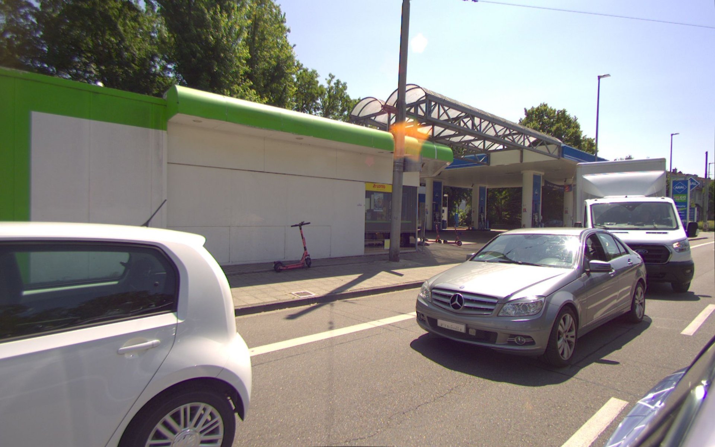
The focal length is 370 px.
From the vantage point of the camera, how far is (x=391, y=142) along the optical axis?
37.5ft

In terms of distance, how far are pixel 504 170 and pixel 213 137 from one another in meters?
23.4

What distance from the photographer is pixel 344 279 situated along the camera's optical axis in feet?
28.4

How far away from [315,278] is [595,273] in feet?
18.7

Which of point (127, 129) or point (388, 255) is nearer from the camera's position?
point (127, 129)

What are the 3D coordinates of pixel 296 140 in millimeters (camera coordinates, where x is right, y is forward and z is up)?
(-1613, 10568, 2147)

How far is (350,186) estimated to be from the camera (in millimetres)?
11981

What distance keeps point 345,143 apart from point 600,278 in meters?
7.45

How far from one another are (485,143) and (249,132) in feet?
47.2

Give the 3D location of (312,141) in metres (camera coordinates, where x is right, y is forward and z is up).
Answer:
(-1.17, 10.68, 2.17)

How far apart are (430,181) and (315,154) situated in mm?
23709

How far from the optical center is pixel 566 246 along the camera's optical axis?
5.21 m

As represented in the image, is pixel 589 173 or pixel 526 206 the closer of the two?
pixel 589 173

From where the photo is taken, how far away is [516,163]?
77.8 ft

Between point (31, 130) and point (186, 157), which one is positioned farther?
point (186, 157)

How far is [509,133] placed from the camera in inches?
744

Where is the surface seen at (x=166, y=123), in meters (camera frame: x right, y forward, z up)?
(-4.16, 8.24, 2.05)

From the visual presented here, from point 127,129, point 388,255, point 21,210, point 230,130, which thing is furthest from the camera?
point 388,255

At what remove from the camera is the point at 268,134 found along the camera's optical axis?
9862 millimetres

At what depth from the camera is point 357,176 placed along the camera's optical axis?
39.6 feet

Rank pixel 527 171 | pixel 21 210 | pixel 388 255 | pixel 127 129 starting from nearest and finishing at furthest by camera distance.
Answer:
pixel 21 210, pixel 127 129, pixel 388 255, pixel 527 171

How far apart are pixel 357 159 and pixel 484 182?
29142mm

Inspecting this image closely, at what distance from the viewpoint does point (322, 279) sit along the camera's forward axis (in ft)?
28.1
